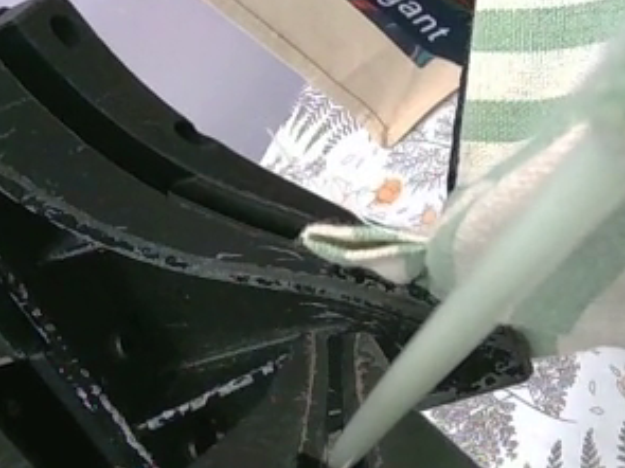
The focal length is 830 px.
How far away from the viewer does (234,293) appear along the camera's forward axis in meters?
0.16

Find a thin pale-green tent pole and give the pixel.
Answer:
(505, 295)

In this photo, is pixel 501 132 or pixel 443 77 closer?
pixel 501 132

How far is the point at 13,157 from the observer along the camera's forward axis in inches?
5.51

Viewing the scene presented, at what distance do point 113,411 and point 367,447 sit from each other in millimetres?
82

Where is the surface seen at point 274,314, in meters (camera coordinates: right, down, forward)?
(-0.007, 0.015, 0.158)

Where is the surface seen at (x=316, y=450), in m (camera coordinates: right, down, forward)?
(0.001, 0.024, 0.092)

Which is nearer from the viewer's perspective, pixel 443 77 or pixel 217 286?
pixel 217 286

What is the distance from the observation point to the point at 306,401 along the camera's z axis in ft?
0.35

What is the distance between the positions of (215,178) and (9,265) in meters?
0.04

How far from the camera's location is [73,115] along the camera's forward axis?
0.16 metres

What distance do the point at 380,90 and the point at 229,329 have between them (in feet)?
1.40

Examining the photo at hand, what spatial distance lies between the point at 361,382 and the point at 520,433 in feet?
1.11

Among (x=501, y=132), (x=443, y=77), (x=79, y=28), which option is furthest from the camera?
(x=443, y=77)

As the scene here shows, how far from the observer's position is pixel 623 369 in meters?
0.40

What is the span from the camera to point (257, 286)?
0.15 meters

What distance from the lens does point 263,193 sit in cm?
17.1

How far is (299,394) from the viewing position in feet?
0.36
